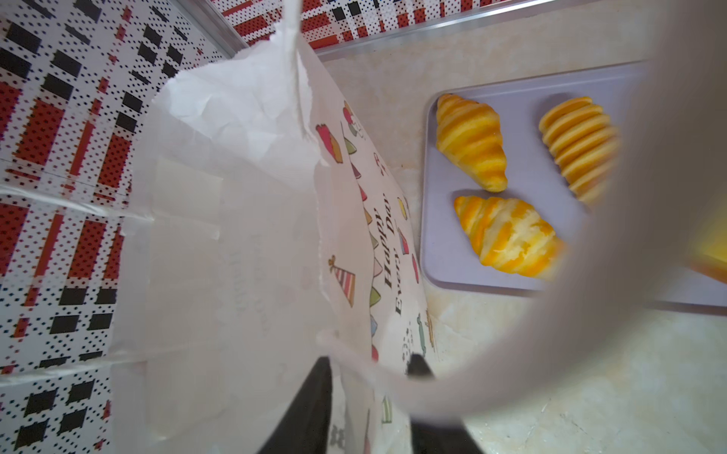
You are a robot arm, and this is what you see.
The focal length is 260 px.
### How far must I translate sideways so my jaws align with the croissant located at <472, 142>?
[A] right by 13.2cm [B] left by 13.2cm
[A] right by 13.2cm

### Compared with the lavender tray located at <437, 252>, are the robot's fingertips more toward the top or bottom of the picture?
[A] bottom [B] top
[A] bottom

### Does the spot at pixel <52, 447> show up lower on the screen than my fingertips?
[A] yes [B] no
[A] yes

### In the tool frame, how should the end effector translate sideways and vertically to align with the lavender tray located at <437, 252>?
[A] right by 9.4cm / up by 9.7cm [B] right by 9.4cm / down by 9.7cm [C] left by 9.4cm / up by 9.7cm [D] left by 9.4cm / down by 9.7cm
[B] right by 9.4cm / down by 9.7cm

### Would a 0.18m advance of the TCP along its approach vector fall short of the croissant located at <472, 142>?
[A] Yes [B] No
[A] Yes

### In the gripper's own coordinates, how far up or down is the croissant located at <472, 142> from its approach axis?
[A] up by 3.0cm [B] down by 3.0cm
[A] up by 3.0cm

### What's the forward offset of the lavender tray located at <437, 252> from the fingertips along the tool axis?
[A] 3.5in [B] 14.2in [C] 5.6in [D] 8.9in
[D] 8.9in

